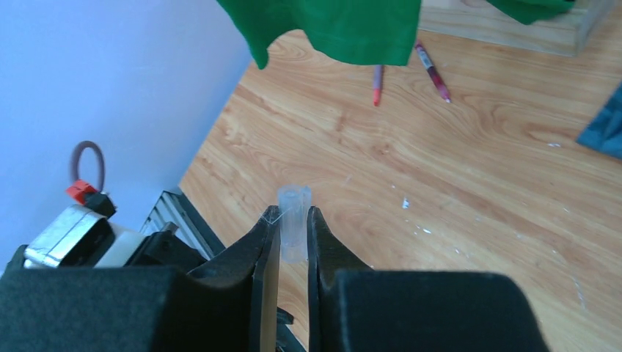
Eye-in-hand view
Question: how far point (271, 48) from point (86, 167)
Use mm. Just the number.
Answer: 443

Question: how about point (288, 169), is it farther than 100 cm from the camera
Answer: No.

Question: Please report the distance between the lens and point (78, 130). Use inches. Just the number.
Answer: 23.0

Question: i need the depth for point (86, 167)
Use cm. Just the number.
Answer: 61.7

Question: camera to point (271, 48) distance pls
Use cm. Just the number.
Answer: 66.4

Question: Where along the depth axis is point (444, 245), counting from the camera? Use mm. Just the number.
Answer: 343

